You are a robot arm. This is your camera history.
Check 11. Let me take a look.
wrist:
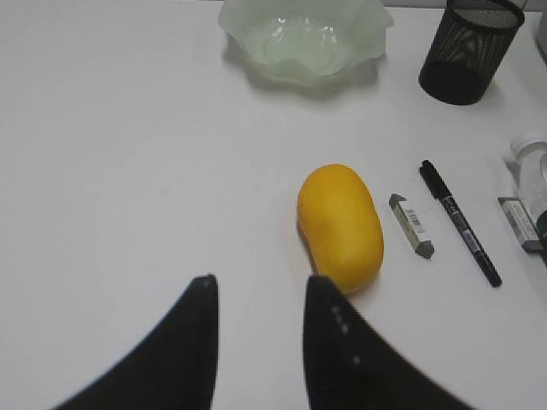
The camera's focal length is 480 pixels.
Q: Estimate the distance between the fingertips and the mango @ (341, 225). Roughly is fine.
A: approx. 26 centimeters
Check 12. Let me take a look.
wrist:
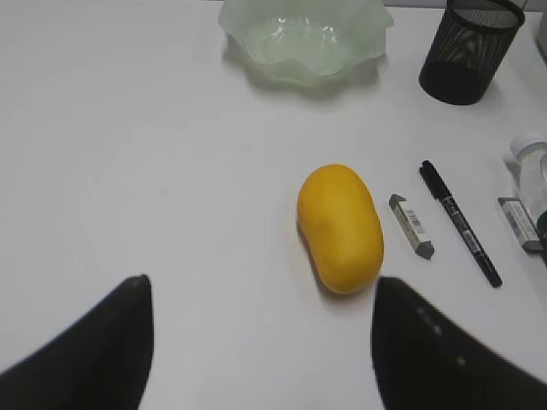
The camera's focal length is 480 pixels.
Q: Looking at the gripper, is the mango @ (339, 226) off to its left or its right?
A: right
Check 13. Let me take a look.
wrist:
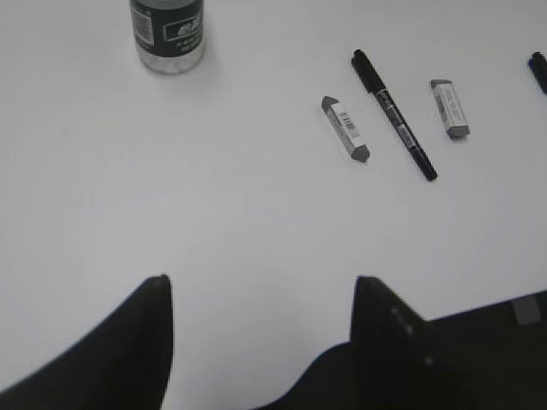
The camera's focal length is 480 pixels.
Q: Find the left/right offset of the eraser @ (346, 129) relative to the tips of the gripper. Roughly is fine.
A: right: 7 centimeters
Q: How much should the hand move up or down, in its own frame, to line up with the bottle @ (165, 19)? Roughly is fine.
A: up: 6 centimeters
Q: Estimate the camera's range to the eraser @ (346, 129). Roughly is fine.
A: approx. 40 centimeters
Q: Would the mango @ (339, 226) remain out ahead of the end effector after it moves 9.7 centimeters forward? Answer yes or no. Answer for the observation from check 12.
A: yes
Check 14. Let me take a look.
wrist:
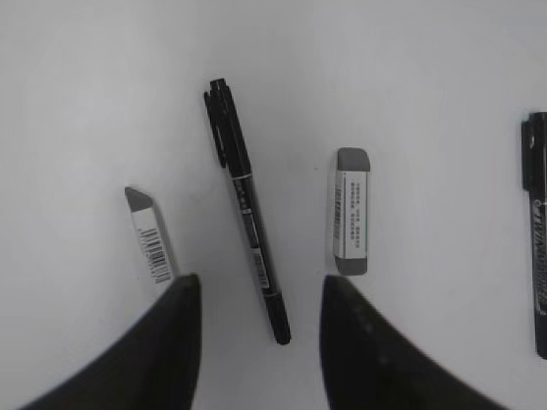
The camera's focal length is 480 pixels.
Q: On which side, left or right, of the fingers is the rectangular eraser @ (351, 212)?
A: right
